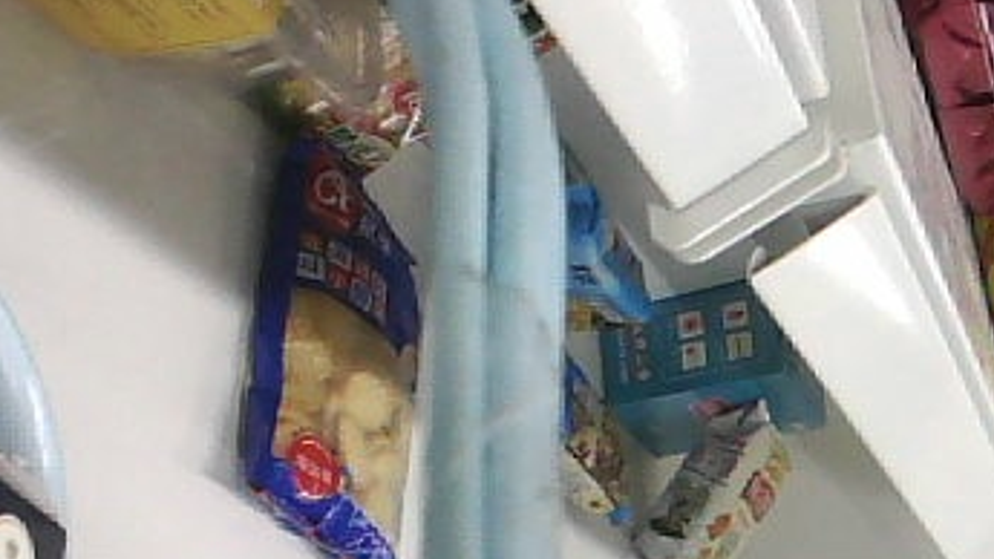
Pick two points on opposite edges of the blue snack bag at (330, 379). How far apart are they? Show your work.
True span: about 19.1 cm
Opposite edges: (319, 547), (345, 164)
Apparent span = sqrt((345 - 319)^2 + (547 - 164)^2) = 384 px
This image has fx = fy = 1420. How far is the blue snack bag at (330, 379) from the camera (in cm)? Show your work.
Distance = focal length * true span / apparent span = 1420 * 19.1 / 384 = 70.6 cm
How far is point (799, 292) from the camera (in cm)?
29.0
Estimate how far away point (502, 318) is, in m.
0.098
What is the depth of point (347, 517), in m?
0.647
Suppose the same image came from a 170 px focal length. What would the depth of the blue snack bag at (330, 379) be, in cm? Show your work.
Distance = focal length * true span / apparent span = 170 * 19.1 / 384 = 8.5 cm
